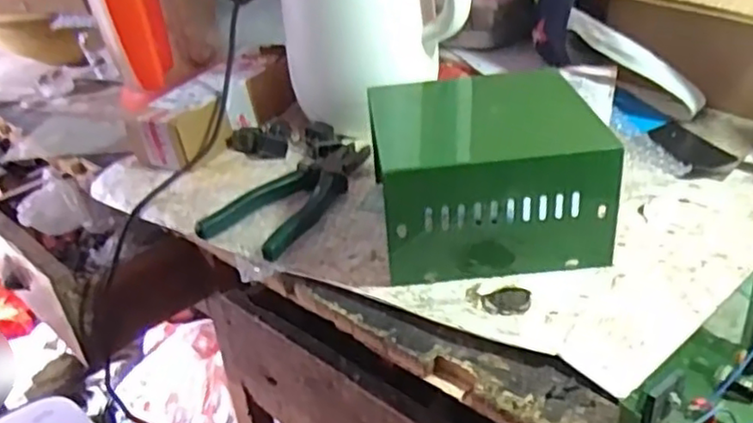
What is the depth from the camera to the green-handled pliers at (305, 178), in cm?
63.9
